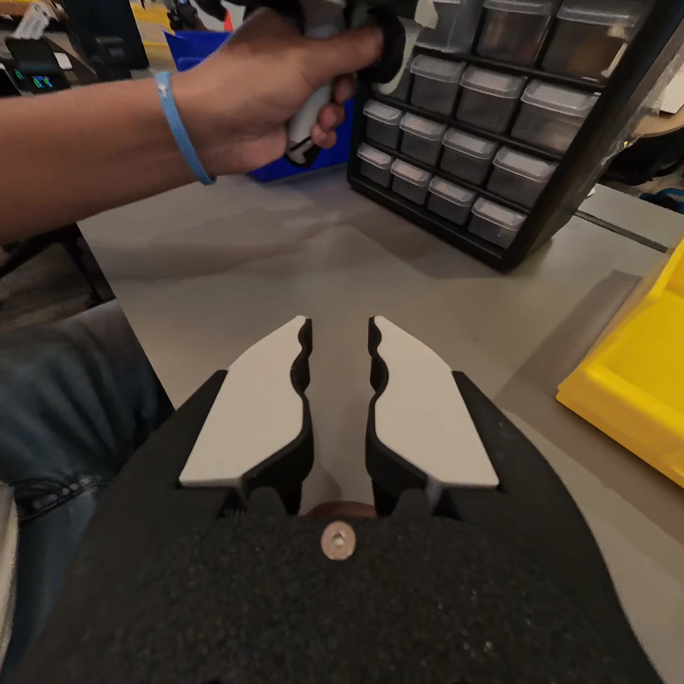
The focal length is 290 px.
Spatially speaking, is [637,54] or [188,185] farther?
[188,185]

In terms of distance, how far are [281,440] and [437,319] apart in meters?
0.23

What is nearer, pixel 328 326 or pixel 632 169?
pixel 328 326

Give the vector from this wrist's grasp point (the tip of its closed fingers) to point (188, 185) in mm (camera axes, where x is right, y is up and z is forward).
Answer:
(-210, 204, 250)

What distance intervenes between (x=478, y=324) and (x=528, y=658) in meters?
0.26

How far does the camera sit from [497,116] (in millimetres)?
266

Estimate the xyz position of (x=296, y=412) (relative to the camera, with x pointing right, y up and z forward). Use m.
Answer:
(-0.012, -0.019, 0.078)

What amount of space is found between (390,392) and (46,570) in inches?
11.16

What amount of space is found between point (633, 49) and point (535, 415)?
0.819 ft

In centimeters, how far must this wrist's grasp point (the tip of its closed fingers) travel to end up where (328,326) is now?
10.9

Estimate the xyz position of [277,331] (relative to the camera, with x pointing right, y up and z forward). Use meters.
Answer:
(-0.025, 0.004, 0.112)

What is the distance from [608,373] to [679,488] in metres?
0.10

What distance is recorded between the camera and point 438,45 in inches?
10.71

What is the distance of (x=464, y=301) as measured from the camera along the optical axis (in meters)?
0.29

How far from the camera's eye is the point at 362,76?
0.22 metres

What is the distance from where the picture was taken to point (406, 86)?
312mm

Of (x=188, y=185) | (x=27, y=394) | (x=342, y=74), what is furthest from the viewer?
(x=188, y=185)

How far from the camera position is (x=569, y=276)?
0.33 m

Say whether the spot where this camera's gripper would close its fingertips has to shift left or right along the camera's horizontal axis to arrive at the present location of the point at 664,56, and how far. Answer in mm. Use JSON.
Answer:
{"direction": "right", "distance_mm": 224}

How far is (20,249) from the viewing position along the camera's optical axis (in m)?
1.07

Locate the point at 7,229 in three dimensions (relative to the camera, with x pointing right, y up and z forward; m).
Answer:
(-0.249, 0.084, 0.213)

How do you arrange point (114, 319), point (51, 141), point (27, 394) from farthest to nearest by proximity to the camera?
point (114, 319) → point (27, 394) → point (51, 141)

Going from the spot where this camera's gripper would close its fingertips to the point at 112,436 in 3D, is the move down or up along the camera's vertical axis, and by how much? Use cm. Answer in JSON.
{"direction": "down", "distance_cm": 10.7}

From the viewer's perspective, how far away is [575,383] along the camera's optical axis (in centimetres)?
18.7

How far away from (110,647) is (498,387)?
0.24 metres

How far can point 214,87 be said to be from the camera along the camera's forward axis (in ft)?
0.59

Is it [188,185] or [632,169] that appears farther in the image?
[632,169]
